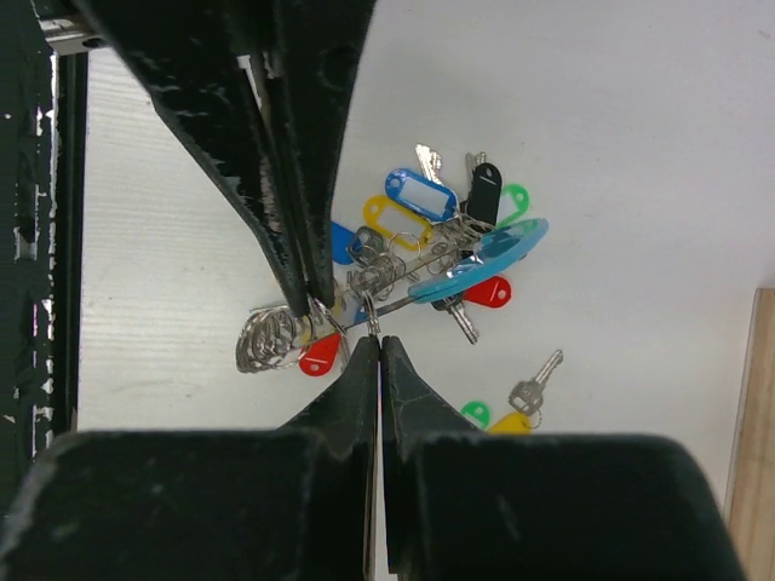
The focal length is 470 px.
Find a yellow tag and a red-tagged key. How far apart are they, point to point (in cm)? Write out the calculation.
Yellow tag: pixel (385, 217), depth ≈ 30.5 cm
Red-tagged key: pixel (491, 293), depth ≈ 32.0 cm
Offset in the image plane ≈ 8.6 cm
Depth offset = 32.0 - 30.5 = 1.5 cm
Distance = sqrt(offset in the image plane^2 + depth offset^2) = sqrt(8.6^2 + 1.5^2) = 8.7 cm
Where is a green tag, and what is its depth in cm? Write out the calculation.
Position in the image: (477, 412)
Opposite edges: (466, 404), (490, 421)
Size in the image = sqrt((490 - 466)^2 + (421 - 404)^2) = 29 px
Real size ≈ 2.2 cm
Distance = focal length * real size / size in the image = 470 * 2.2 / 29 = 35.7 cm
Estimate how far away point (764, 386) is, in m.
0.352
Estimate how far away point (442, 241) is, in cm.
30.9
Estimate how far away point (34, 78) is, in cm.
26.0
